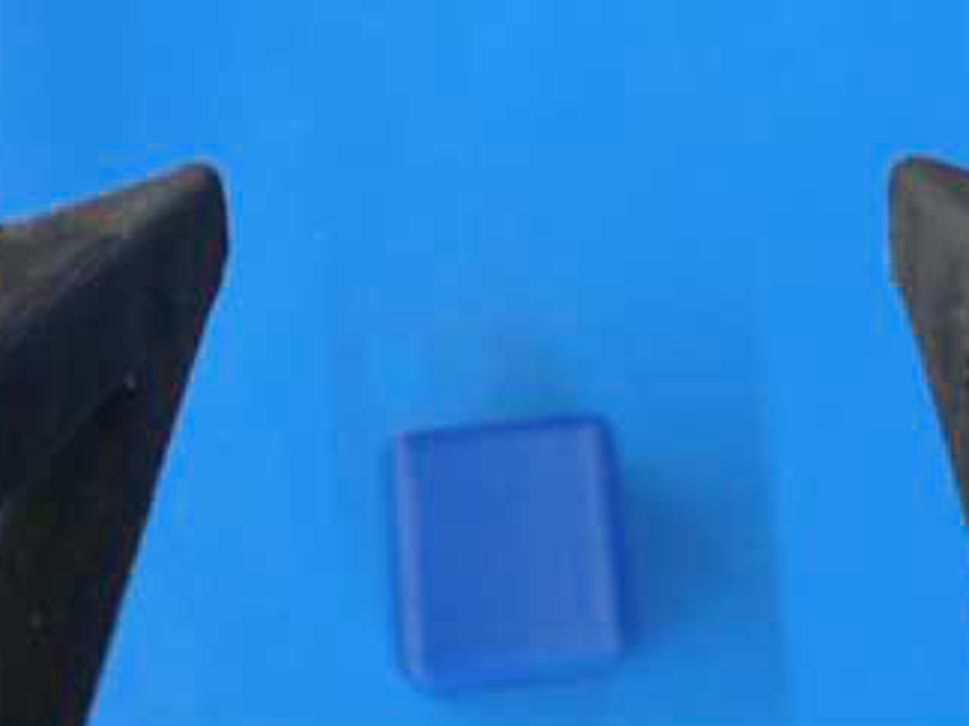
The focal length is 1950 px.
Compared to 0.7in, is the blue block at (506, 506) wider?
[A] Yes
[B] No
A
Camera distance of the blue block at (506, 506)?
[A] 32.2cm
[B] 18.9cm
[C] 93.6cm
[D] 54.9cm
A
